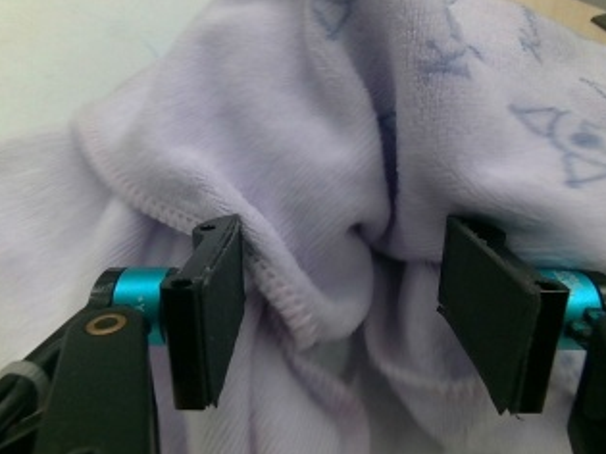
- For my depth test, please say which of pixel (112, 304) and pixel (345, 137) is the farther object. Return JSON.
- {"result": "pixel (345, 137)"}
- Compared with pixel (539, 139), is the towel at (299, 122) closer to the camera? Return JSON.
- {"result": false}
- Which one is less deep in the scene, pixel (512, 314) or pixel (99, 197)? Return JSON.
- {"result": "pixel (512, 314)"}
